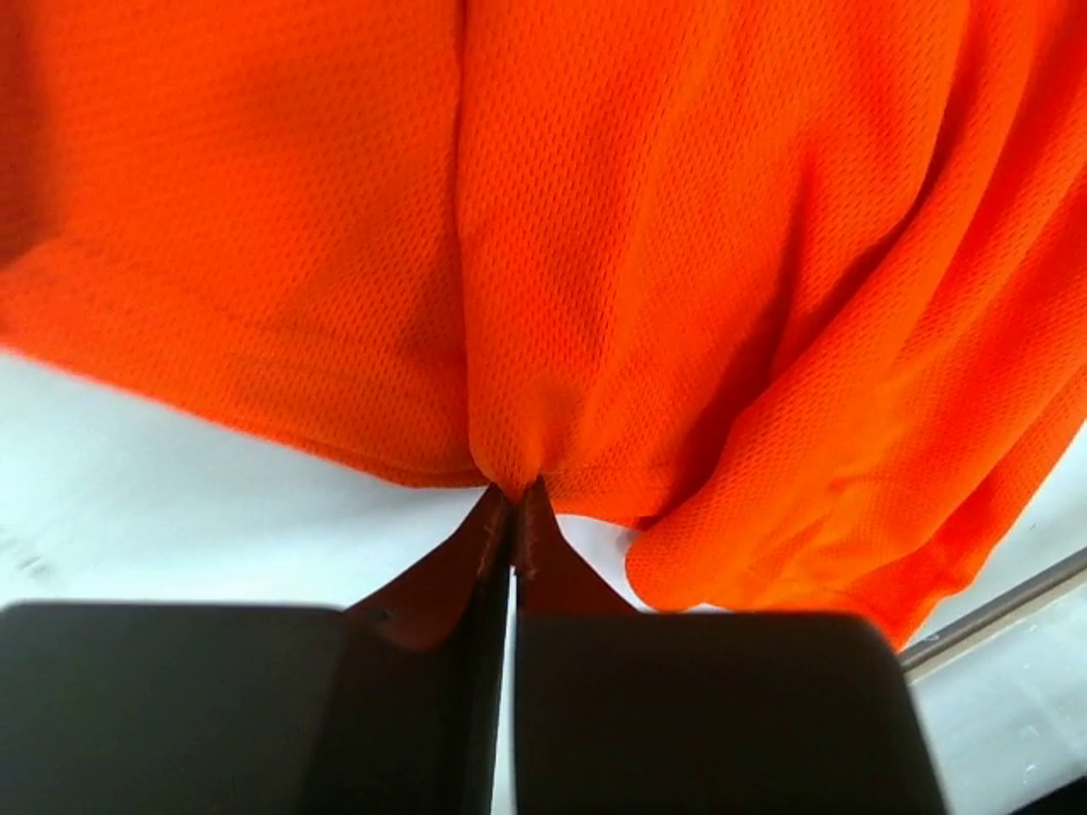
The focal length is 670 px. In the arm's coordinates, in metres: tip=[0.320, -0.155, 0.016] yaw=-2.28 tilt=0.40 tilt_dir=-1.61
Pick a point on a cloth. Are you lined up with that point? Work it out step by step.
Cloth: pixel (731, 270)
Where the gripper would land: (509, 471)
Gap right in the image ≈ 0.048 m
Gap up in the image ≈ 0.045 m
Image right, in the arm's axes = (cos(yaw), sin(yaw)) = (cos(-2.28), sin(-2.28)) = (-0.651, -0.759)
Image up, in the arm's axes = (-sin(yaw), cos(yaw)) = (0.759, -0.651)
Move = gap right * image right + gap up * image up = 0.048 * (-0.651, -0.759) + 0.045 * (0.759, -0.651) = (0.003, -0.066) m
Goal = tip + move = (0.320, -0.155) + (0.003, -0.066) = (0.323, -0.221) m
Distance to move = sqrt(0.003^2 + (-0.066)^2) = 0.066 m
Lined up (within 0.02 m)? 0.066 >= 0.02, so no
